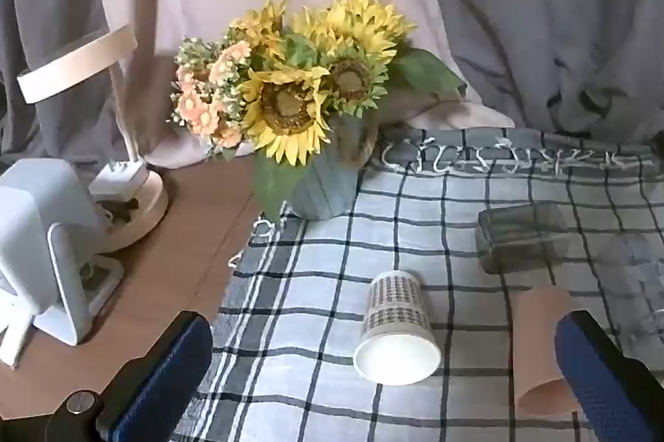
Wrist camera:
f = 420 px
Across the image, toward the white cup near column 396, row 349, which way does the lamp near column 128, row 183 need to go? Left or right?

right

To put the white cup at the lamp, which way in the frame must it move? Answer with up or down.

up

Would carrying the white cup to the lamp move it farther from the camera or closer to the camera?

farther

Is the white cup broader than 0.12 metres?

no

